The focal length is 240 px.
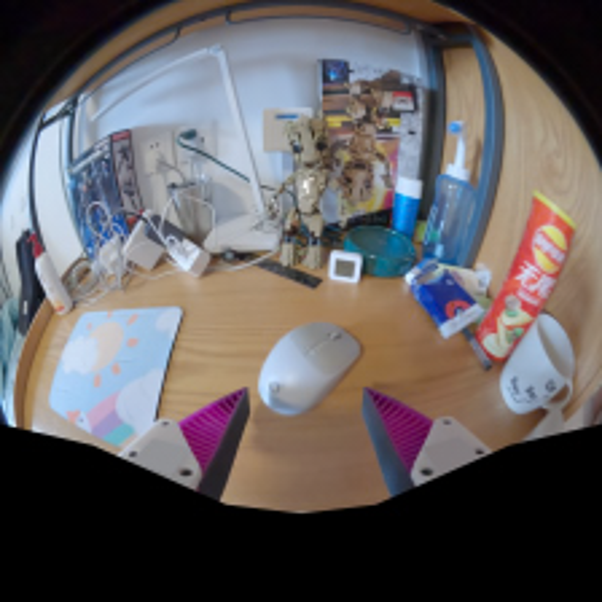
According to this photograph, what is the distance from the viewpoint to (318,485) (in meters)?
0.144

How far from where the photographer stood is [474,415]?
0.171 meters

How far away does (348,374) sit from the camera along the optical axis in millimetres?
226

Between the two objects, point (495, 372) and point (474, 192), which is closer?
point (495, 372)

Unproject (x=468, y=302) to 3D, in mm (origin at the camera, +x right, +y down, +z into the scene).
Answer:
(223, 3, 255)

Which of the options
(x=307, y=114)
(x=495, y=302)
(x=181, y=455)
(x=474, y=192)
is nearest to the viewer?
(x=181, y=455)

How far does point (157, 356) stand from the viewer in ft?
0.783

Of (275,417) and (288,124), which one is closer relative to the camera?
(275,417)

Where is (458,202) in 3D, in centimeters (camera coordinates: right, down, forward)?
(24.4, -15.2, 28.1)

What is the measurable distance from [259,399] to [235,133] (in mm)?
455

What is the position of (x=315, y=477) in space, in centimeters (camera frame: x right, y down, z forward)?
(1.2, 14.4, 15.0)

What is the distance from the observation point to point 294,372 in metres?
0.191

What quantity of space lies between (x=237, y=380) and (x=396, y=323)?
19.6 centimetres

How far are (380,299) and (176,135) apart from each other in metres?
0.497

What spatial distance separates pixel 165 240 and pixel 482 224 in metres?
0.503

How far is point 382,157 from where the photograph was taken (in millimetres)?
341

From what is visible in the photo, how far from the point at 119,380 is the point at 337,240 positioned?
1.332ft

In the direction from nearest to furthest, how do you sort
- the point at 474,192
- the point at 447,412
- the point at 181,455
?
the point at 181,455 → the point at 447,412 → the point at 474,192

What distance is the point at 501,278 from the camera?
254mm

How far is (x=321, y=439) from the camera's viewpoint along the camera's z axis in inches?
6.96

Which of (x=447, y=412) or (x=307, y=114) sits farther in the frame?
(x=307, y=114)

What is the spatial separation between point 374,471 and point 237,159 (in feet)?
1.725

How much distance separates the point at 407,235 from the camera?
1.289 feet
